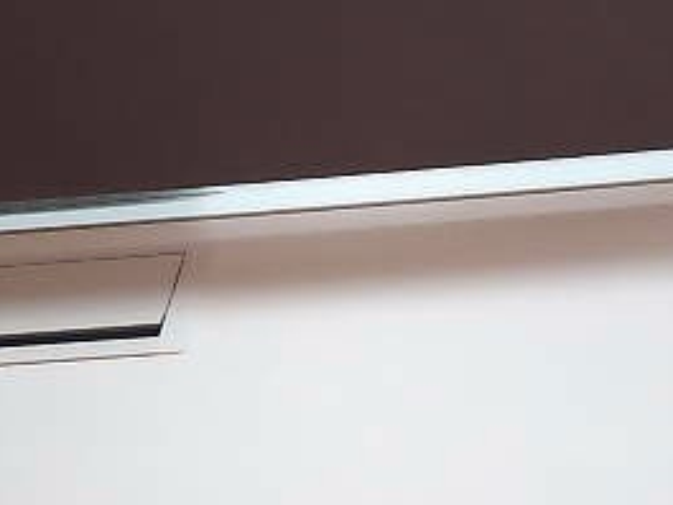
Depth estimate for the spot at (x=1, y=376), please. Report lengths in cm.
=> 49.6 cm
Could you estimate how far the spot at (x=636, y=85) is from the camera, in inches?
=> 23.6 in
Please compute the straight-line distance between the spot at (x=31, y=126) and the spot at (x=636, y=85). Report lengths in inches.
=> 12.3 in
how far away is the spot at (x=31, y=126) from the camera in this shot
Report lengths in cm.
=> 60.9 cm
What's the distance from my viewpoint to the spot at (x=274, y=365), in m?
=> 0.487 m
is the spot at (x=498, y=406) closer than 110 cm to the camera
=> yep
